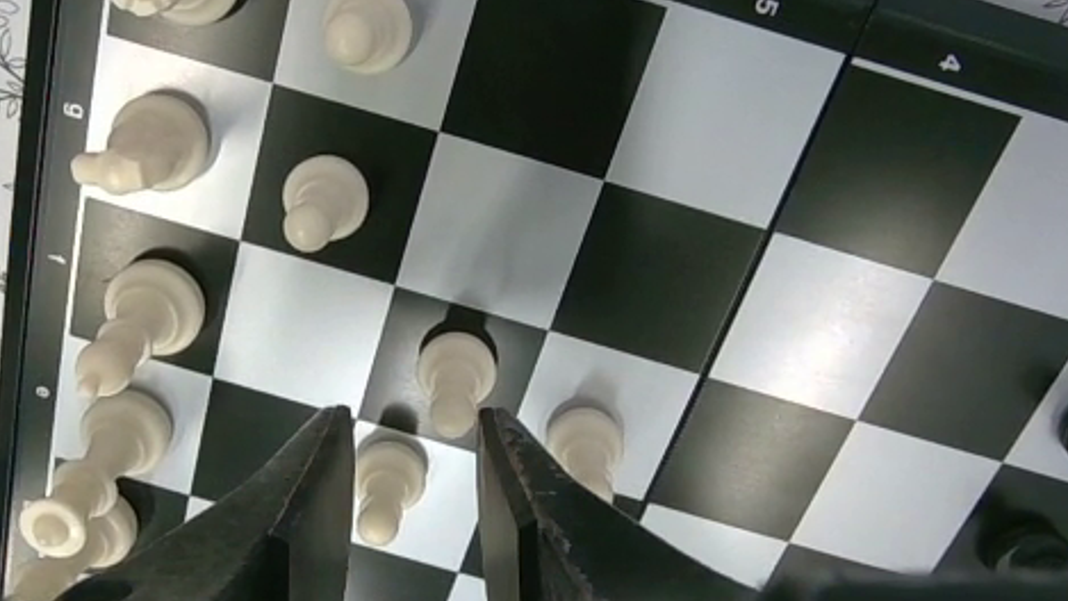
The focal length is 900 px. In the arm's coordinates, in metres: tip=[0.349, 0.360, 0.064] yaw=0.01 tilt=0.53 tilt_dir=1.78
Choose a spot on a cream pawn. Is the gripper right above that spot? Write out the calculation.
Cream pawn: at (390, 488)
Going straight down, the gripper lands at: (425, 372)
Gap right in the picture ≈ -0.007 m
Gap up in the picture ≈ -0.026 m
Picture right, in the arm's axes = (cos(yaw), sin(yaw)) = (cos(0.01), sin(0.01)) = (1.000, 0.010)
Picture up, in the arm's axes = (-sin(yaw), cos(yaw)) = (-0.010, 1.000)
Move = gap right × picture right + gap up × picture up = -0.007 × (1.000, 0.010) + (-0.026) × (-0.010, 1.000) = (-0.007, -0.026) m
New position = tip + move = (0.349, 0.360) + (-0.007, -0.026) = (0.342, 0.334) m
Distance to move = √((-0.007)² + (-0.026)²) = 0.027 m
Lined up (within 0.02 m)? 0.027 ≥ 0.02, so no
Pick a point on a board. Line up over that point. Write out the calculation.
Board: at (58, 105)
Going straight down, the gripper lands at: (425, 372)
Gap right in the picture ≈ -0.069 m
Gap up in the picture ≈ 0.051 m
Picture right, in the arm's axes = (cos(yaw), sin(yaw)) = (cos(0.01), sin(0.01)) = (1.000, 0.010)
Picture up, in the arm's axes = (-sin(yaw), cos(yaw)) = (-0.010, 1.000)
Move = gap right × picture right + gap up × picture up = -0.069 × (1.000, 0.010) + 0.051 × (-0.010, 1.000) = (-0.070, 0.050) m
New position = tip + move = (0.349, 0.360) + (-0.070, 0.050) = (0.279, 0.410) m
Distance to move = √((-0.070)² + 0.050²) = 0.086 m
Lined up to begin with (within 0.02 m)? 0.086 ≥ 0.02, so no
